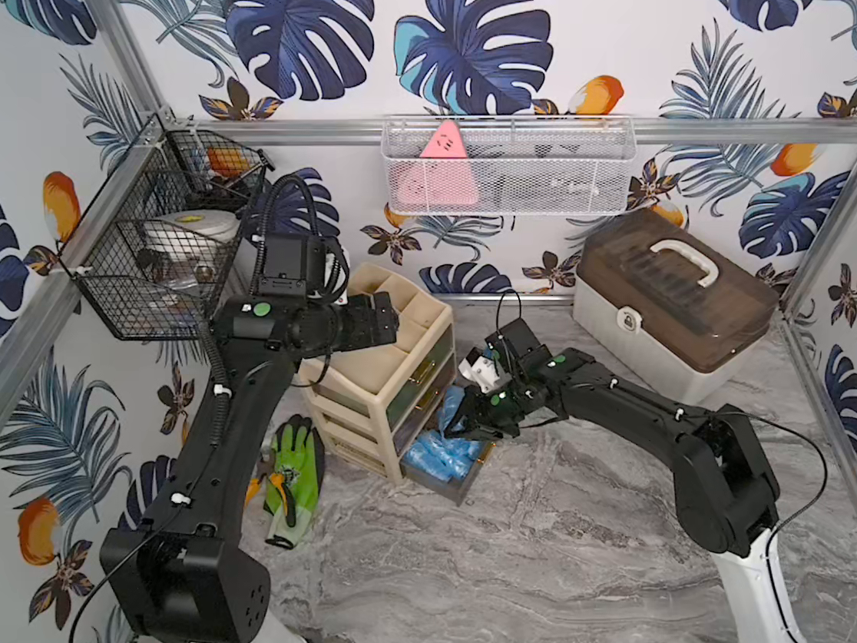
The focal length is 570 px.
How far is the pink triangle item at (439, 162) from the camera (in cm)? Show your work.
Edges: (439, 120), (439, 204)
Real size ≈ 12.9 cm
Size in pixels = 204 - 120 = 84 px
Distance from the camera = focal length * real size / size in pixels = 570 * 12.9 / 84 = 87.5 cm
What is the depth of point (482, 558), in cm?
89.2
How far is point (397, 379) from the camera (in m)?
0.80
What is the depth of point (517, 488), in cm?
96.5
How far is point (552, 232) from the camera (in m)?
1.16
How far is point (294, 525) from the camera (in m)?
0.91
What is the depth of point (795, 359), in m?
1.17
